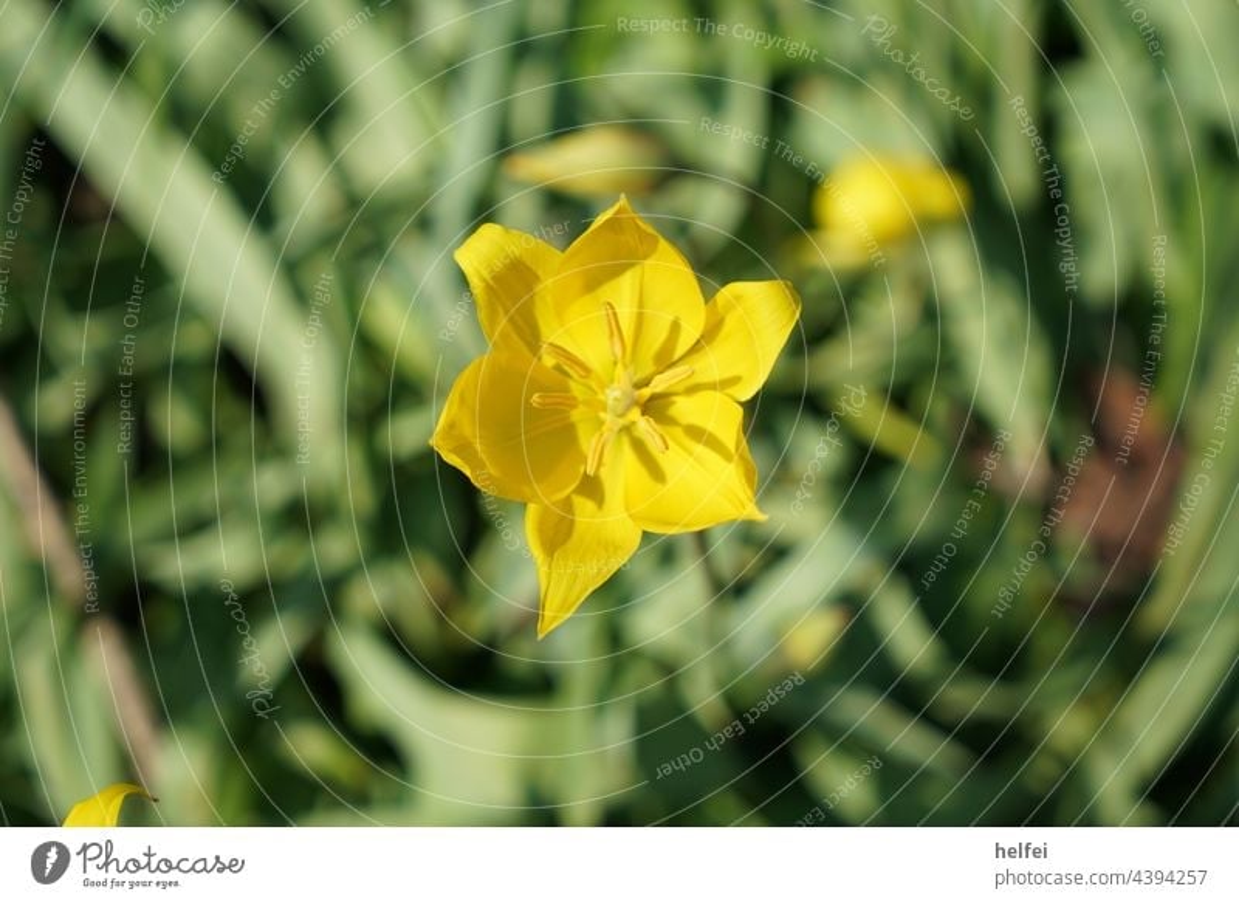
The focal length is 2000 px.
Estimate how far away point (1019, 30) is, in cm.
32.4
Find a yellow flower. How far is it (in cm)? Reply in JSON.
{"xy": [609, 395], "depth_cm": 30.2}
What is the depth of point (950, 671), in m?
0.33
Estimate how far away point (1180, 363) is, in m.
0.33
